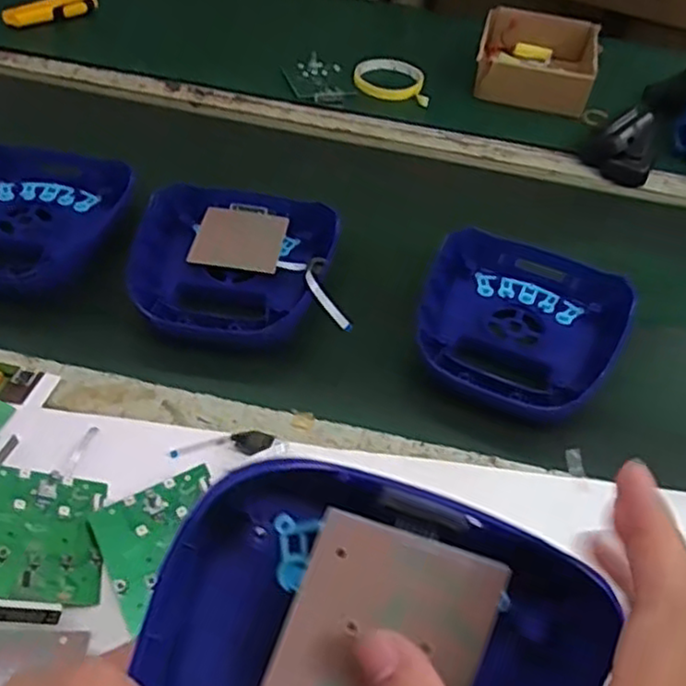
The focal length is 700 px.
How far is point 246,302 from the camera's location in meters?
0.573

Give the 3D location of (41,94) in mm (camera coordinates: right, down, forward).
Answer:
(-364, -299, 849)

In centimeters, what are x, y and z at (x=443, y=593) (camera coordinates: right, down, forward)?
(3.7, 9.1, 25.7)

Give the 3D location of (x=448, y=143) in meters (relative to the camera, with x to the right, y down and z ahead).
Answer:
(0.119, -0.225, 0.793)

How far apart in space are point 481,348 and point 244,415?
19.6cm

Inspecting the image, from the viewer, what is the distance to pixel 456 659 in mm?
258

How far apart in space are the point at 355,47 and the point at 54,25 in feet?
1.302

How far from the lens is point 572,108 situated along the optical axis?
83.9 cm

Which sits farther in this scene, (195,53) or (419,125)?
(195,53)

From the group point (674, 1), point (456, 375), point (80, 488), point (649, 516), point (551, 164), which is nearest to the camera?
point (649, 516)

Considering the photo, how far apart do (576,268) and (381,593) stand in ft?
1.434

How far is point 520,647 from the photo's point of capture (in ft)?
0.920

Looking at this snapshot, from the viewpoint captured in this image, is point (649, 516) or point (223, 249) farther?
point (223, 249)

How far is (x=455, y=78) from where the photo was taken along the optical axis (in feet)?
2.868

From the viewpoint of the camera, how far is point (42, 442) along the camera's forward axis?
1.535ft

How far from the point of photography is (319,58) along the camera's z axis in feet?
2.882

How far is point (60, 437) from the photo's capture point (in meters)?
0.471

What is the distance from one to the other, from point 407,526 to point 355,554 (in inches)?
0.88

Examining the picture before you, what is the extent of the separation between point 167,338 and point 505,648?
365 millimetres

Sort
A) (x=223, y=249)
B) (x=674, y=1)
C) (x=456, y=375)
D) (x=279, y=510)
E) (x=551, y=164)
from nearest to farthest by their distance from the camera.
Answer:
(x=279, y=510) → (x=456, y=375) → (x=223, y=249) → (x=551, y=164) → (x=674, y=1)

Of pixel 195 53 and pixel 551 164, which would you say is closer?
pixel 551 164

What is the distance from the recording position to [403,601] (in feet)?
0.832

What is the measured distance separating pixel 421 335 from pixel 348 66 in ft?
1.576
